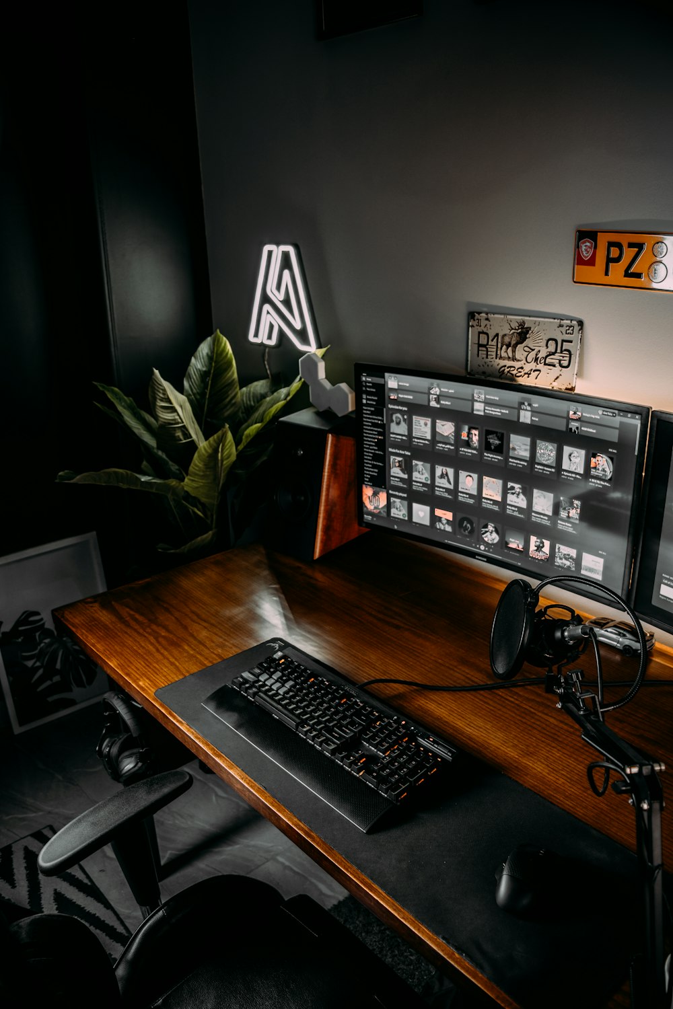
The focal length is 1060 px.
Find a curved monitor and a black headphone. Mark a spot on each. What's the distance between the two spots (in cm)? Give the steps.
Curved monitor: pixel (503, 472), depth ≈ 193.9 cm
Black headphone: pixel (123, 740), depth ≈ 181.9 cm
Difference across the image ≈ 81.7 cm
Depth difference = 193.9 - 181.9 = 12.0 cm
Distance = sqrt(difference across the image^2 + depth difference^2) = sqrt(81.7^2 + 12.0^2) = 82.6 cm
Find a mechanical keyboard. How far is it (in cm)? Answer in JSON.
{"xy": [331, 734], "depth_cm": 168.9}
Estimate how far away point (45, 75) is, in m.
2.551
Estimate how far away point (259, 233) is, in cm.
265.4
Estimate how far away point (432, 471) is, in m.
2.061
